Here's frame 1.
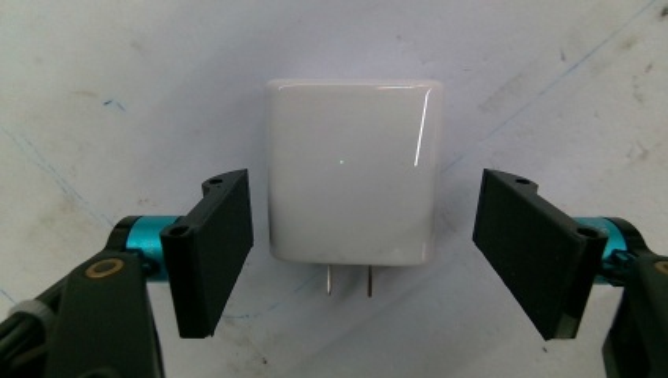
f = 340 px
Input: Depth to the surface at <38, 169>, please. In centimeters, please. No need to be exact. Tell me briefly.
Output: Depth: 12 cm.
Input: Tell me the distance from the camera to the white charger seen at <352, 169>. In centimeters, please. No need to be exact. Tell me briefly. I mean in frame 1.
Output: Looks like 9 cm.
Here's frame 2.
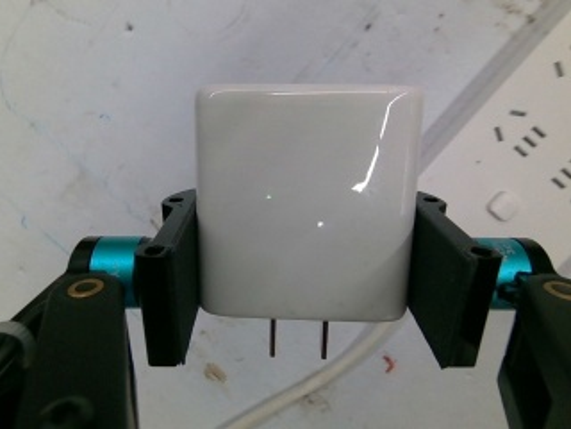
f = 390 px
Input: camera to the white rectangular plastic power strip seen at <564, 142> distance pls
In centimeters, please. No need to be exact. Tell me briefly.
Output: Maybe 20 cm.
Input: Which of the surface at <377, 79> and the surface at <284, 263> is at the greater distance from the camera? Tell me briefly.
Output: The farther one is the surface at <377, 79>.
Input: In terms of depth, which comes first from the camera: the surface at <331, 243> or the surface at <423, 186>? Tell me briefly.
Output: The surface at <331, 243> is closer.
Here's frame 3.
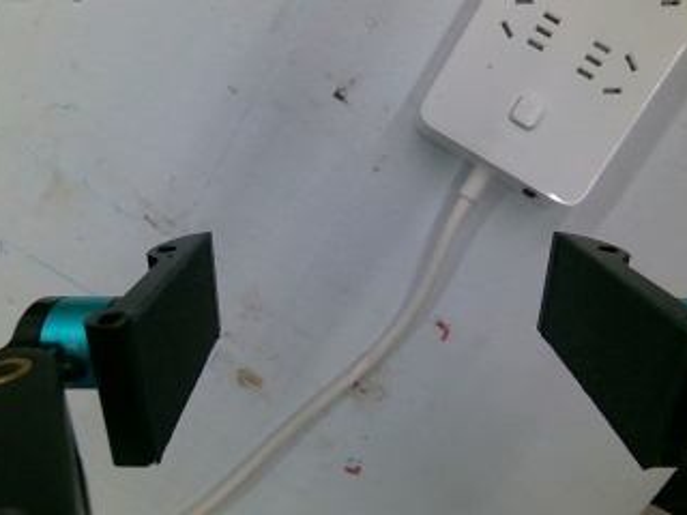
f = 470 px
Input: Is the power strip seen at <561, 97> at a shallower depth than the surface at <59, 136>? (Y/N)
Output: Y
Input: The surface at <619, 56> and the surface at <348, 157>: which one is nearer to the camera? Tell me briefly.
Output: the surface at <619, 56>
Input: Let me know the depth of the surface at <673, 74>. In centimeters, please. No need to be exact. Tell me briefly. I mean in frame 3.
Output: I'd estimate 23 cm.
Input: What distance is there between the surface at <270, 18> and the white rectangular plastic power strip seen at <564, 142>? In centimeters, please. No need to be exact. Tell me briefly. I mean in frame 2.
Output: Around 18 cm, point to point.
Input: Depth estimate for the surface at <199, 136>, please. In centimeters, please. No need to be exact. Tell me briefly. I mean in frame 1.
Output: It's roughly 11 cm from the lens.
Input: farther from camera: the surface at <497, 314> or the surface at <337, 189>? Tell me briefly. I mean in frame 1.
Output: The surface at <497, 314>, by depth.
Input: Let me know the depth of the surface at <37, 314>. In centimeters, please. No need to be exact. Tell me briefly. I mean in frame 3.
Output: Depth: 8 cm.
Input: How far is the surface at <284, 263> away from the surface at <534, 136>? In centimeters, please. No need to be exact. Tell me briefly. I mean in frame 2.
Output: They're about 18 cm apart.
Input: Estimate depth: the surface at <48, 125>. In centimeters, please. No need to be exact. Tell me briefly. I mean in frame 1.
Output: 12 cm from the camera.
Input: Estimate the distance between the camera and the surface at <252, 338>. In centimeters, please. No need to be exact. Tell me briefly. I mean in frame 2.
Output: Its depth is about 25 cm.
